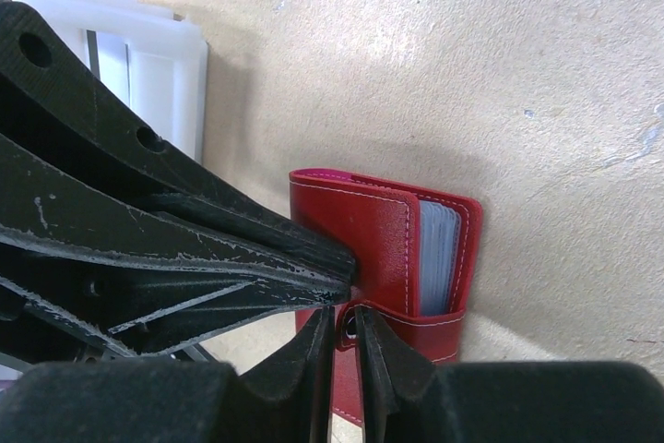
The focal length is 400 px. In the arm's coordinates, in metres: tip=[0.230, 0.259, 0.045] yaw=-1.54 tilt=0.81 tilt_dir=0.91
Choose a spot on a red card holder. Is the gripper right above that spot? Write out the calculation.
Red card holder: pixel (359, 208)
Going straight down, the gripper lands at: (344, 324)
Error right in the image ≈ -0.001 m
Error up in the image ≈ 0.042 m
Image right, in the arm's axes = (cos(yaw), sin(yaw)) = (cos(-1.54), sin(-1.54)) = (0.031, -1.000)
Image up, in the arm's axes = (-sin(yaw), cos(yaw)) = (1.000, 0.031)
Move = error right · image right + error up · image up = -0.001 · (0.031, -1.000) + 0.042 · (1.000, 0.031) = (0.042, 0.002) m
Goal = tip + move = (0.230, 0.259) + (0.042, 0.002) = (0.272, 0.261) m
Distance to move = √(0.042² + 0.002²) = 0.042 m
Lined up (within 0.02 m)? 0.042 ≥ 0.02, so no
